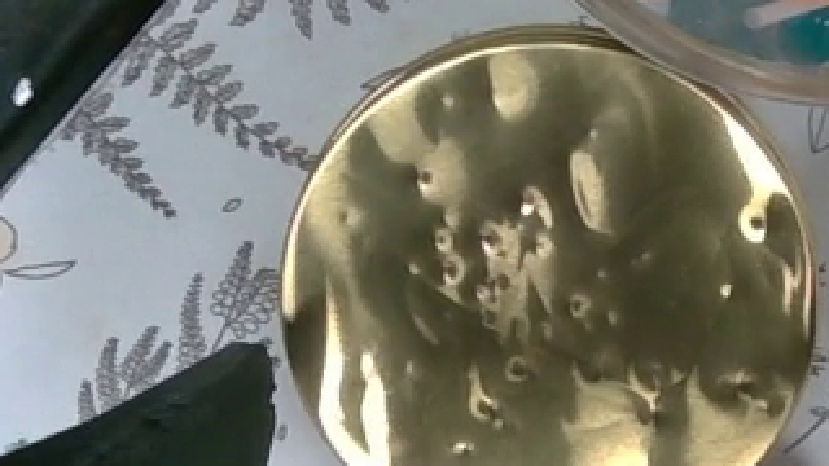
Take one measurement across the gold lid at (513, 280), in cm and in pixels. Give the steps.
Actual size: about 7.9 cm
Edge pixels: (310, 181), (789, 415)
Size in pixels = sqrt((789 - 310)^2 + (415 - 181)^2) = 533 px
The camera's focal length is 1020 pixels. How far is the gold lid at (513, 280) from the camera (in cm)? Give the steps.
Distance = focal length * actual size / size in pixels = 1020 * 7.9 / 533 = 15.1 cm
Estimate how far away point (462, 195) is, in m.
0.145
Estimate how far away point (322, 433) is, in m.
0.158
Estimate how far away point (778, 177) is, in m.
0.145
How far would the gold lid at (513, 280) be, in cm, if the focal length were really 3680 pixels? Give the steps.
Distance = focal length * actual size / size in pixels = 3680 * 7.9 / 533 = 54.5 cm
